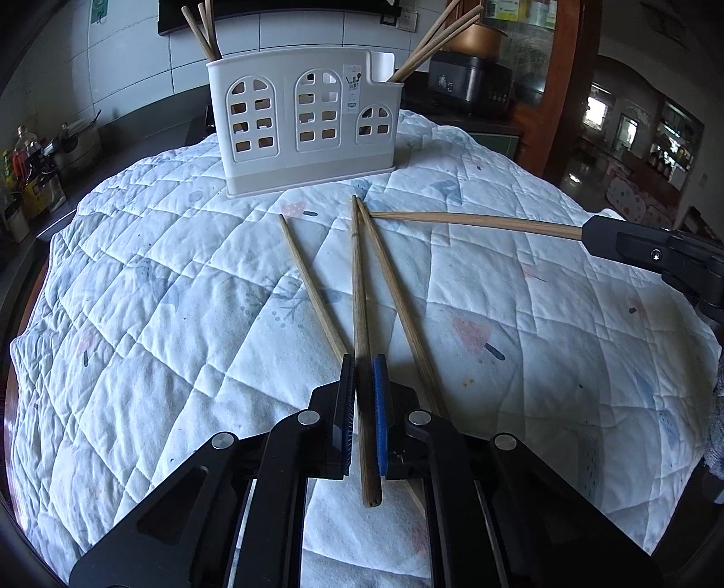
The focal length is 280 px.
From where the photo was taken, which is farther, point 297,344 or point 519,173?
point 519,173

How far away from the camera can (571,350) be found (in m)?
0.147

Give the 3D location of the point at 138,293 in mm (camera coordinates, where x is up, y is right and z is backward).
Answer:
(-1, -171, -160)

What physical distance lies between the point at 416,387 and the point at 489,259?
4.95 inches

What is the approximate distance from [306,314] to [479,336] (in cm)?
10.2

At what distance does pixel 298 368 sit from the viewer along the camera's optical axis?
0.442 feet

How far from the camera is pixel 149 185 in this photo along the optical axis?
28.9 cm

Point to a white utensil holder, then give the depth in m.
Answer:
[303, 127], 0.224 m

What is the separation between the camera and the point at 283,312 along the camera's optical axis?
158mm

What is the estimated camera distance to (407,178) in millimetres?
291

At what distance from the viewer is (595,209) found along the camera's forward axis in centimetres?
230.4

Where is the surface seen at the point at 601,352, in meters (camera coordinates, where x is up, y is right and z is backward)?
(-0.044, 0.173, -0.146)

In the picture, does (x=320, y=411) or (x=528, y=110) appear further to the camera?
(x=528, y=110)

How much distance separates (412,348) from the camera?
0.478 feet

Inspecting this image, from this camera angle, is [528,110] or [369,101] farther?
[528,110]

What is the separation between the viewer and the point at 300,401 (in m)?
0.123

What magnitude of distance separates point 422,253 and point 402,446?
15.3cm

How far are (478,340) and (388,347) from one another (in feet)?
0.175

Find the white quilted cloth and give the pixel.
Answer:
(159,294)
